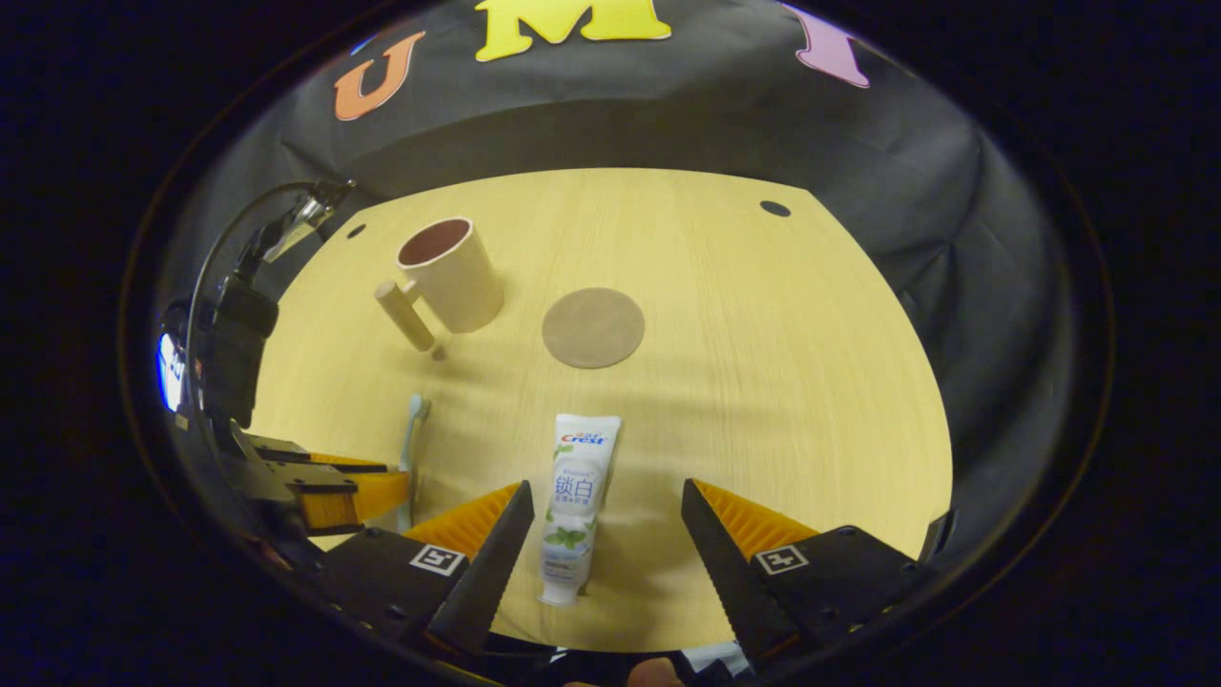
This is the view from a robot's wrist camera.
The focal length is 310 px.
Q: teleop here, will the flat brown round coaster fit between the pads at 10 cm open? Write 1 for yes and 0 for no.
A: 1
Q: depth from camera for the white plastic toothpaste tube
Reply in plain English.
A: About 14.7 cm.
